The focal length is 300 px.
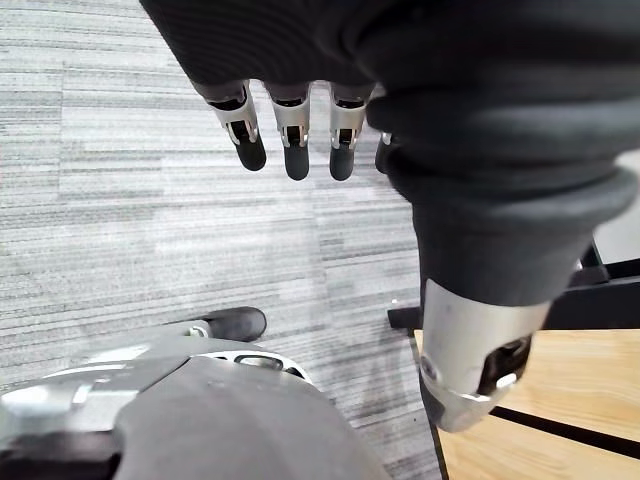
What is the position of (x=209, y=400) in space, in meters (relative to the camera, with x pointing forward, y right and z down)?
(0.135, -0.053, 0.067)

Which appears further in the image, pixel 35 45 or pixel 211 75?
pixel 35 45

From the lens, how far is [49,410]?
0.429 feet

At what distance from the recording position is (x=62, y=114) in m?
0.59

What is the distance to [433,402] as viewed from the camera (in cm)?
9.2

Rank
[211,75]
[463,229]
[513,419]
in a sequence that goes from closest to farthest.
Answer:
1. [463,229]
2. [211,75]
3. [513,419]

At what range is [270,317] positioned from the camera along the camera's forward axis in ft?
1.94

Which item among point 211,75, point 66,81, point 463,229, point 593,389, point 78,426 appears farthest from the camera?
point 66,81

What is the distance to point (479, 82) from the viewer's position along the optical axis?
1.85 inches

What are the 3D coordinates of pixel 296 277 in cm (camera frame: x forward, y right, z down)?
(62.7, -6.6, 5.9)

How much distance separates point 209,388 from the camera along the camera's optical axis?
147 mm

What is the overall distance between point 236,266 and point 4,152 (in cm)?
46.1

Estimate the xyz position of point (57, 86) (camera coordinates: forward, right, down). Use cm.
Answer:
(59.8, -54.0, -32.5)

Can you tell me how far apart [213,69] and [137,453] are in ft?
0.41

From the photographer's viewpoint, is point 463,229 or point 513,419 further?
point 513,419

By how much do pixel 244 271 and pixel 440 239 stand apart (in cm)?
57.0

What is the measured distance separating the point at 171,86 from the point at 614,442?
2.993 feet

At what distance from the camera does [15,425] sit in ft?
0.41

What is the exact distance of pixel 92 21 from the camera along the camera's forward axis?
0.66 metres

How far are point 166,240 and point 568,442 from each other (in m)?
0.66

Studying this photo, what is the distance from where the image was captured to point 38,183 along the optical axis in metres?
0.54

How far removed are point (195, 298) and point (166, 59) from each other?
0.55 meters

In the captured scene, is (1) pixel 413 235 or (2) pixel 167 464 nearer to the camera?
(2) pixel 167 464
